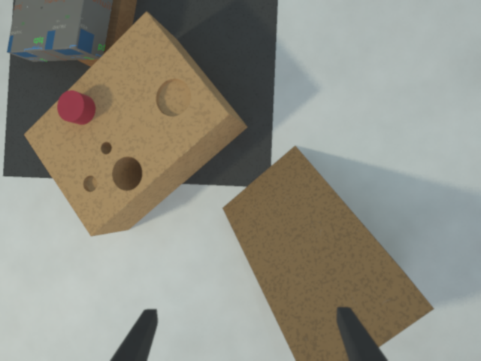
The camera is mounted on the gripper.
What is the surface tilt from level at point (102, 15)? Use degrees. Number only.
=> 72
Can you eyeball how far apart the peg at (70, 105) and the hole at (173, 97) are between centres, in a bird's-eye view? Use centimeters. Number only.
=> 8.0
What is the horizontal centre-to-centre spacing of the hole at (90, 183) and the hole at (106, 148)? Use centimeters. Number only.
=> 3.1
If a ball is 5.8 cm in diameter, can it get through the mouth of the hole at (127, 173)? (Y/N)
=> N
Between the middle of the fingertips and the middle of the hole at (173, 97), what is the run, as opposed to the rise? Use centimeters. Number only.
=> 14.7
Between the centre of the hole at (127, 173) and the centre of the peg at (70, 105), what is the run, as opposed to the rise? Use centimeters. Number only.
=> 6.6
